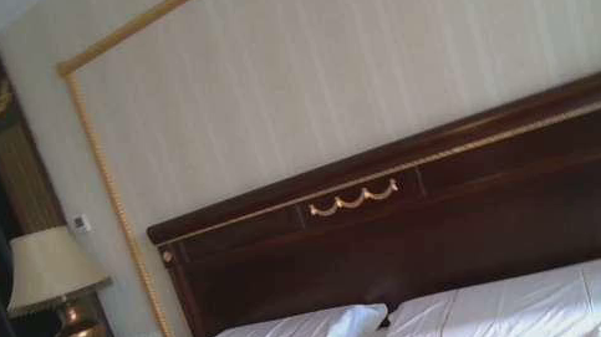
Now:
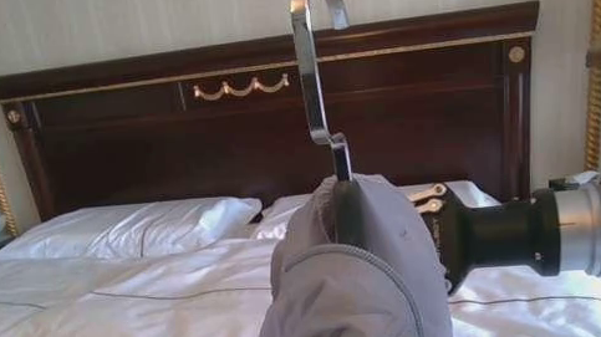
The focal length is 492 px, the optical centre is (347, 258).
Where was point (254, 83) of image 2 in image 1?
[364, 194]
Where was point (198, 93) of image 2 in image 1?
[314, 211]
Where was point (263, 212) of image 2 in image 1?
[389, 317]
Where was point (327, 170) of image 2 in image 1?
[450, 268]
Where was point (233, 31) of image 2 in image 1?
[339, 149]
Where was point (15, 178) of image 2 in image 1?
[172, 307]
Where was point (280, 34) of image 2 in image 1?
[383, 143]
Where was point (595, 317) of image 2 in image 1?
out of view
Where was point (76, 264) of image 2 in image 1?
out of view
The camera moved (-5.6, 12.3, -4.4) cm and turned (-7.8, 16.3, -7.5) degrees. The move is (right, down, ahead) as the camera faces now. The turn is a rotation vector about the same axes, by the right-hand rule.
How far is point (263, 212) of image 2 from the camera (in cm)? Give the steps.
In image 1: (389, 317)
Lens distortion: small
With the camera's turn undone = (389, 317) rotated by (7.8, -16.3, 7.5) degrees = (244, 246)
Disparity in y = 246 - 212 = 34 px
Pixels from centre = 246 - 258 = -12 px
Depth = (focal length * move down - pixels from centre * move ahead) / disparity = (492 * 12.3 - (-12) * (-4.4)) / 34 = (6051.6 - 52.8) / 34 = 5998.8 / 34 = 176.4 cm
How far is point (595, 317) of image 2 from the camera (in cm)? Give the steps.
In image 1: out of view, so can't triangulate
Depth ~ 74.6 cm
